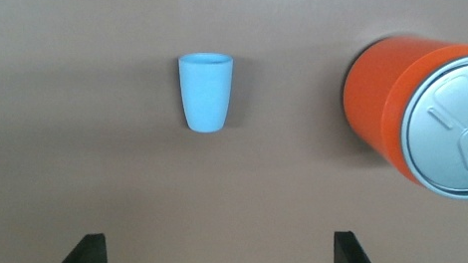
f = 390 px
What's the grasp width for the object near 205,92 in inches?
2.9 inches

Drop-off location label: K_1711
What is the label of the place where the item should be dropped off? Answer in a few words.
K_1711

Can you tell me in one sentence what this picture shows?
A small light blue cup-shaped object and an orange can-like object with a silvery pull-tab lid lie on a plain greyish-brown surface, with two dark gripper tips at the bottom edge.

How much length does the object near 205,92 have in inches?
4.8 inches

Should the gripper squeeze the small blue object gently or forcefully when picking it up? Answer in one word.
Gently

